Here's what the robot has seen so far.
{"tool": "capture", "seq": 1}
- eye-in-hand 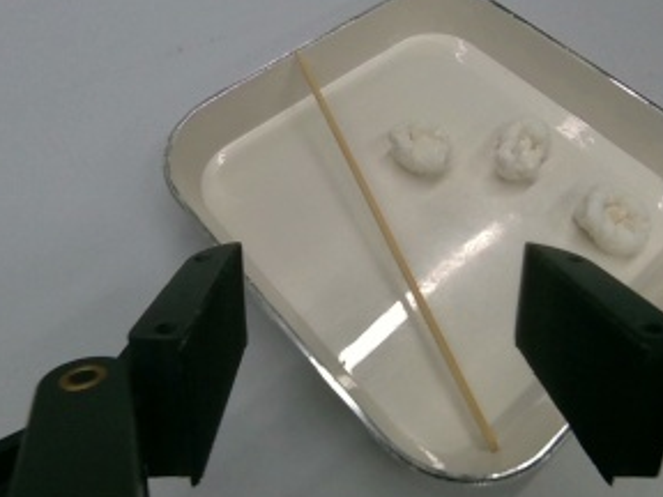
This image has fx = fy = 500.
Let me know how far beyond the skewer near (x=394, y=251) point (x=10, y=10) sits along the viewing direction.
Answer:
~6.2 cm
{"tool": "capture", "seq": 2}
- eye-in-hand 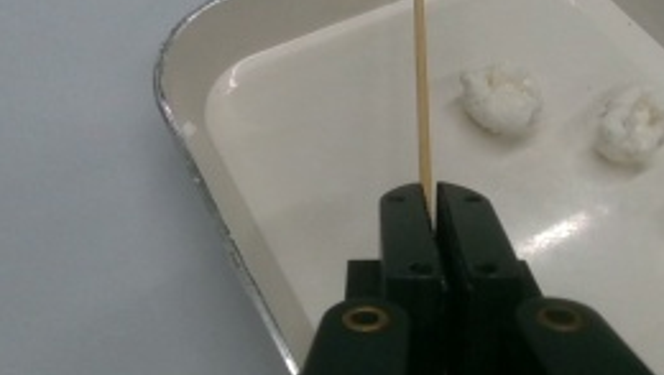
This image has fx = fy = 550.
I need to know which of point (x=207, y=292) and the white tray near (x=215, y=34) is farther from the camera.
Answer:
the white tray near (x=215, y=34)
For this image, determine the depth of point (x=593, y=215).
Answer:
~13.4 cm
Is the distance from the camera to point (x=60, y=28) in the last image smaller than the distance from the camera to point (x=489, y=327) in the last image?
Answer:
no
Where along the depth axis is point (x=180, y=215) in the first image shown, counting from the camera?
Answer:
~17.3 cm
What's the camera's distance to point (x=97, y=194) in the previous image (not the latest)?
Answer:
~17.6 cm
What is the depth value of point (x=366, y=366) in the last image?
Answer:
~6.2 cm
